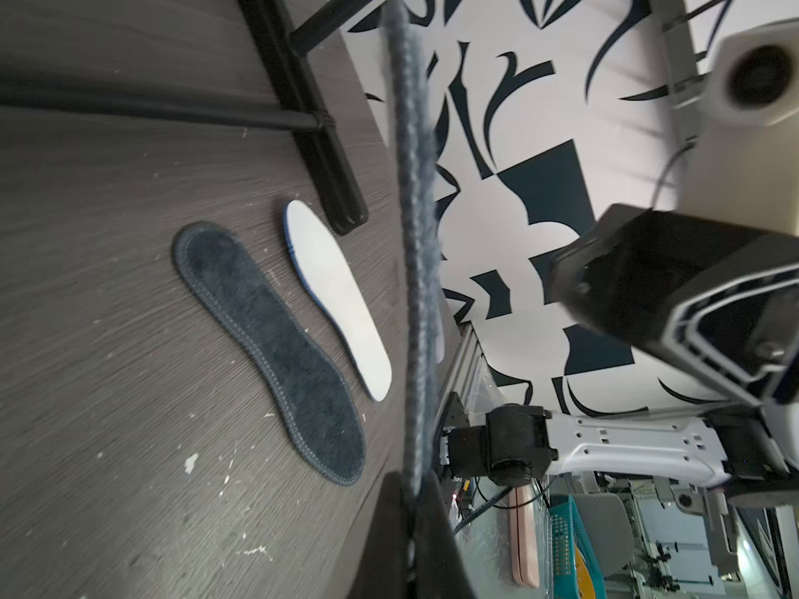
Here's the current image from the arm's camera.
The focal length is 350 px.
Operator: Guess the length of the white insole seen at 316,255. Report lengths in inches.
Robot: 9.1 inches
Operator: Figure out whether the fuzzy dark grey insole seen at 219,272 or the white insole seen at 316,255 is nearer the camera.
Robot: The fuzzy dark grey insole
